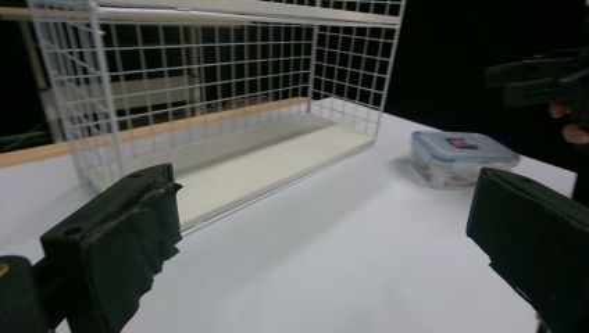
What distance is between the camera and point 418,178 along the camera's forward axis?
426 mm

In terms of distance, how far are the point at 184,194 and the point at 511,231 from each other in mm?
297

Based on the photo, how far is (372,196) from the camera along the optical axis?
37.5cm

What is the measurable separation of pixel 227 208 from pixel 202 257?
0.064m

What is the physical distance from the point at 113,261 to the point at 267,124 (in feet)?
1.549

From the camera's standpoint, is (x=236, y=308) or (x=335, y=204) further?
(x=335, y=204)

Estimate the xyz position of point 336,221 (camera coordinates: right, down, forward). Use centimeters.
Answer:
(4.5, 5.8, 32.4)

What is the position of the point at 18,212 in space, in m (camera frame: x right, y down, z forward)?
(-0.268, 0.045, 0.291)

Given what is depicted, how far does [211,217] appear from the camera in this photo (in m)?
0.302

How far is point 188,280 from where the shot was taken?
9.42 inches

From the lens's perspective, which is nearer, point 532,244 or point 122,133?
point 532,244

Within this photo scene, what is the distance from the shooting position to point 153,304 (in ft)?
0.715

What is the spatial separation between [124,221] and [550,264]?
0.095 m

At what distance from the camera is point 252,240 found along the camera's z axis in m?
0.286

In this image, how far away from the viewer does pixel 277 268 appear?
0.259 metres

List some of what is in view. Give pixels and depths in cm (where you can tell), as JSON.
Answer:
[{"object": "wire shelf rack", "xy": [210, 104]}, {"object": "lidded plastic container", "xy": [460, 158], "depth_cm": 37.4}]

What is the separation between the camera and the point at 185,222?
281mm

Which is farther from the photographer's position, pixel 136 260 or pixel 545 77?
pixel 545 77
